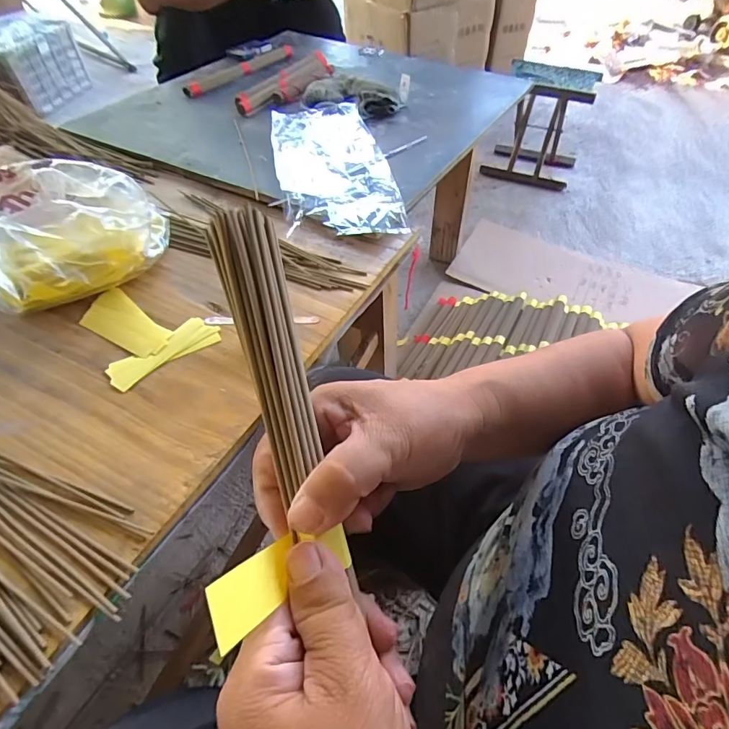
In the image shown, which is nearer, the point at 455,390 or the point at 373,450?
the point at 373,450

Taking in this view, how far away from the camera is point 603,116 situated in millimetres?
1783

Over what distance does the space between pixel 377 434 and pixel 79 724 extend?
75.4 centimetres

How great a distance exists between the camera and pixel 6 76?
1865 mm

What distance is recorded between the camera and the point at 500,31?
70.70 inches

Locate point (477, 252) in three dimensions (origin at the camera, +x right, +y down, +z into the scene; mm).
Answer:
(316, -312, 1208)

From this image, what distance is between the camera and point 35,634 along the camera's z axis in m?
0.321

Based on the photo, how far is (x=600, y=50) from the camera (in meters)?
2.186

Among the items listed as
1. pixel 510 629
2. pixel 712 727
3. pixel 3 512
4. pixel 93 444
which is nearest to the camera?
pixel 712 727

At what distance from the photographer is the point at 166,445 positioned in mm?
418

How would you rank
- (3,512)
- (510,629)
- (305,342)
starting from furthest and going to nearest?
(305,342) → (3,512) → (510,629)

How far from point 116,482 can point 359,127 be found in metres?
0.666

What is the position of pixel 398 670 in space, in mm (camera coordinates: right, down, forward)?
(14, 122, 177)

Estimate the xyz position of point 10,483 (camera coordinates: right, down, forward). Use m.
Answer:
(-0.301, 0.101, 0.394)

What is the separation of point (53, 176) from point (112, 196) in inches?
2.97

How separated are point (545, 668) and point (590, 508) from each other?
2.53 inches

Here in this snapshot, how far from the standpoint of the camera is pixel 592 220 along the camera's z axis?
1.348 meters

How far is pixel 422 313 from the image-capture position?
109.2cm

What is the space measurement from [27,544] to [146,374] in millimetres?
176

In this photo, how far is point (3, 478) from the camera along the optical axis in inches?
15.61

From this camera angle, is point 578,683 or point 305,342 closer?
point 578,683

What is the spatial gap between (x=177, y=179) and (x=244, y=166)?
4.23 inches

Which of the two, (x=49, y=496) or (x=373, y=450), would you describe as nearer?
(x=373, y=450)
